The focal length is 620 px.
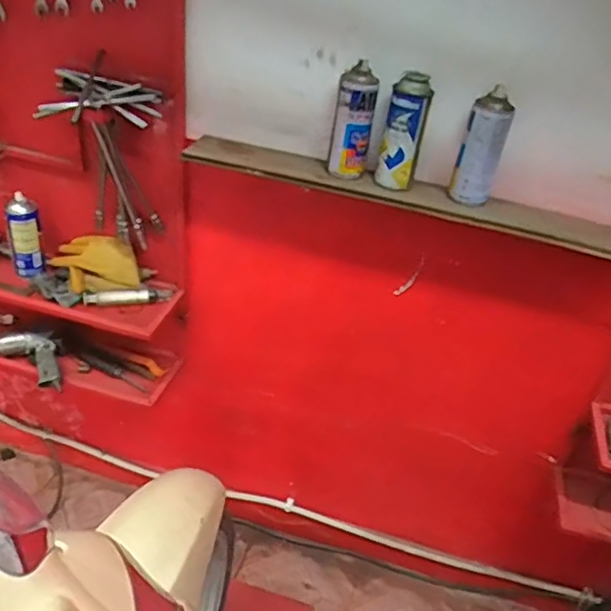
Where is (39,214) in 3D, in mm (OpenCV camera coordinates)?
(-554, -190, 1284)

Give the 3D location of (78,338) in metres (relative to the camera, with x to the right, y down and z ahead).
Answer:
(-0.505, 0.074, 1.371)

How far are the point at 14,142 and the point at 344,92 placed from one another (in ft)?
2.191

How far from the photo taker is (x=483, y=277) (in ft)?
3.662

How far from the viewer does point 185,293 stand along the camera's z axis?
1.341 meters

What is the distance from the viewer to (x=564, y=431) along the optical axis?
4.228 feet

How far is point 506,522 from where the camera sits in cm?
148.2

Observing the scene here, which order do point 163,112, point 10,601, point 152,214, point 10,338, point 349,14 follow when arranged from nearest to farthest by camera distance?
1. point 10,601
2. point 349,14
3. point 163,112
4. point 152,214
5. point 10,338

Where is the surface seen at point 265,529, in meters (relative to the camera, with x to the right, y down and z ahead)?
(-0.106, 0.599, 1.649)

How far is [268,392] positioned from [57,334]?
19.41 inches

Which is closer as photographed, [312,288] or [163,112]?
[163,112]

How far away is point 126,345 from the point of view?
4.512 feet

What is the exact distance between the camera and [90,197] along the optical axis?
124.8 cm

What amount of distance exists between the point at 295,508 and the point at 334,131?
3.376 ft

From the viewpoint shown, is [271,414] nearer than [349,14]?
No

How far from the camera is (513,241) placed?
100.8cm

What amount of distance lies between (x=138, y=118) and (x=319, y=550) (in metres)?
1.193

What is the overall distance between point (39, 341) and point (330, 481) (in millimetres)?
777

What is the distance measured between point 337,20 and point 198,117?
0.323m

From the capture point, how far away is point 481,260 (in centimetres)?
108.0

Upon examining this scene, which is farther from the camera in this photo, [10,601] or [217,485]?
[217,485]

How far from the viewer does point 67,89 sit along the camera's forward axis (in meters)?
1.060

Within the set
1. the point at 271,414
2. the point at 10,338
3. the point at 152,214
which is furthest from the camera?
the point at 271,414
